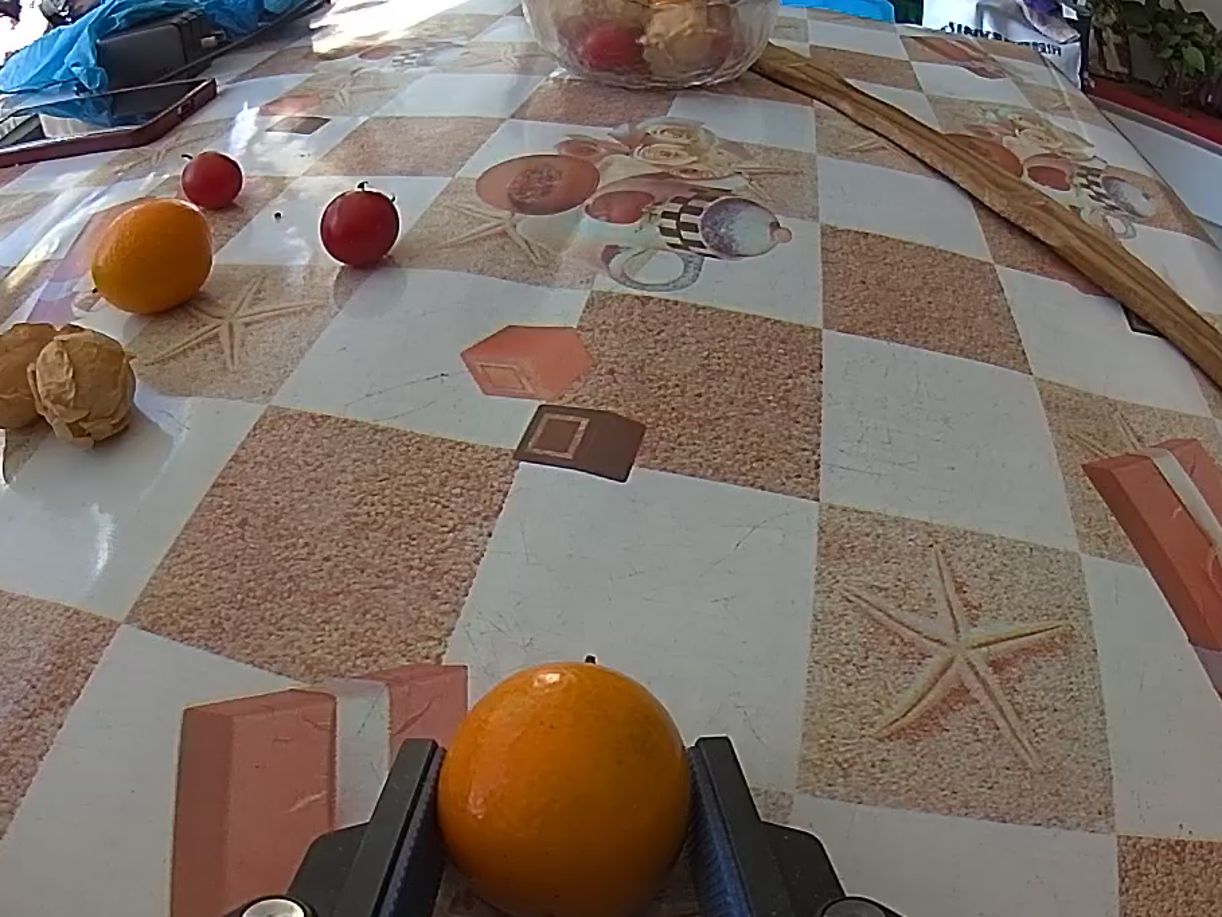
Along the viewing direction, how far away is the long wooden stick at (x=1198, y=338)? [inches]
7.8 in

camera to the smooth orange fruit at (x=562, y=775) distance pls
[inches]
3.8 in

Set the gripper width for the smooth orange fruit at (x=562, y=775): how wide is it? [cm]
3.2 cm

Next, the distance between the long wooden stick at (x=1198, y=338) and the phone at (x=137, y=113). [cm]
46.6 cm

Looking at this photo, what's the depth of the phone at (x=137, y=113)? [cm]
34.0 cm

